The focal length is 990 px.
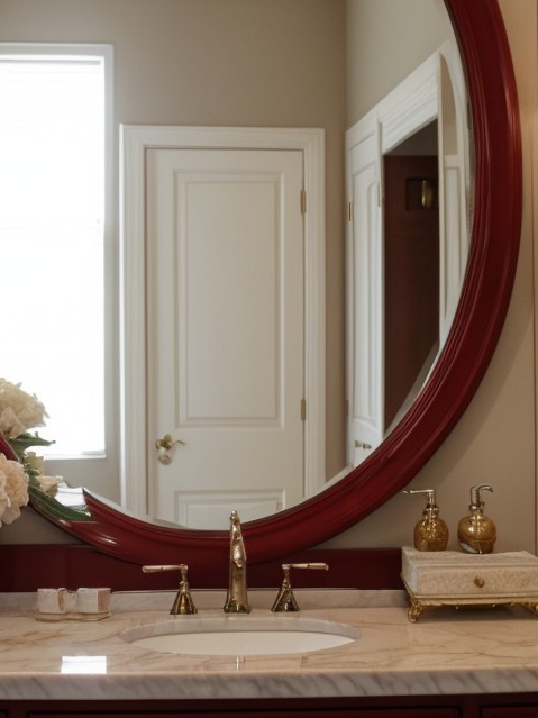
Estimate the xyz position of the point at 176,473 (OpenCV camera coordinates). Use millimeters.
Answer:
(-175, 216, 1904)

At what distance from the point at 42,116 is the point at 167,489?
29.3 inches

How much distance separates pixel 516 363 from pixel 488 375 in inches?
2.5

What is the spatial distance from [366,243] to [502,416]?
0.45 m

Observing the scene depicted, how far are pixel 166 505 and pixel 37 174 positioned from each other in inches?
26.4

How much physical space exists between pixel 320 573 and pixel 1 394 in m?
0.70

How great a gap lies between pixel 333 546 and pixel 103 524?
1.47 ft

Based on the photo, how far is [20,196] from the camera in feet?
6.00

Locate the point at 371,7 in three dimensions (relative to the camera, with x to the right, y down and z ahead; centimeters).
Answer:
(20, -68, 189)

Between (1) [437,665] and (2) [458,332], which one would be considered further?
(2) [458,332]

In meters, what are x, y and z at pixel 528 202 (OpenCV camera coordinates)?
(0.53, -0.32, 2.01)

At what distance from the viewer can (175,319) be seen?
187cm

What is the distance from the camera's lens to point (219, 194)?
1.87m

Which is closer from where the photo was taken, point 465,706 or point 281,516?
point 465,706

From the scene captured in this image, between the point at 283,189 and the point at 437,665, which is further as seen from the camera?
the point at 283,189

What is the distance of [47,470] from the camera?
190cm

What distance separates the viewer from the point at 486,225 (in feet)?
6.44

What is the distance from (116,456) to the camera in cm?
190

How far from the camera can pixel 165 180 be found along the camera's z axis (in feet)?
6.12

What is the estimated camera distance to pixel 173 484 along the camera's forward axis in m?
1.91

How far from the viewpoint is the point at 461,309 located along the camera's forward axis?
197 cm
